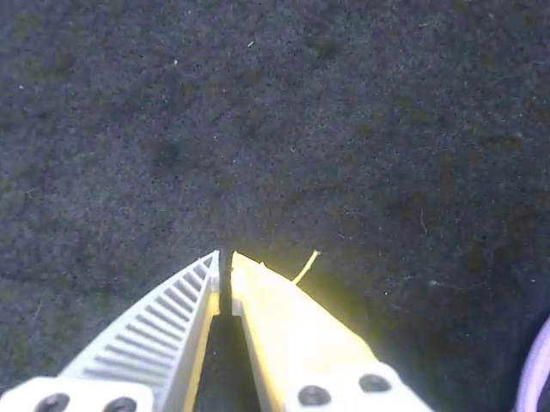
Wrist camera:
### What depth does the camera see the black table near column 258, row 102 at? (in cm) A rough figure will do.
around 15 cm

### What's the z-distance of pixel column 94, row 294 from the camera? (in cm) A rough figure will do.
around 15 cm

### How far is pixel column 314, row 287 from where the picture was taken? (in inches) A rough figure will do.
around 6 in

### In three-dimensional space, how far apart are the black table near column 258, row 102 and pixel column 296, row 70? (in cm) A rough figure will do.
around 2 cm

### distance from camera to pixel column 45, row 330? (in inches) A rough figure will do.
around 6 in

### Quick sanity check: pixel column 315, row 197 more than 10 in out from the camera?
nope

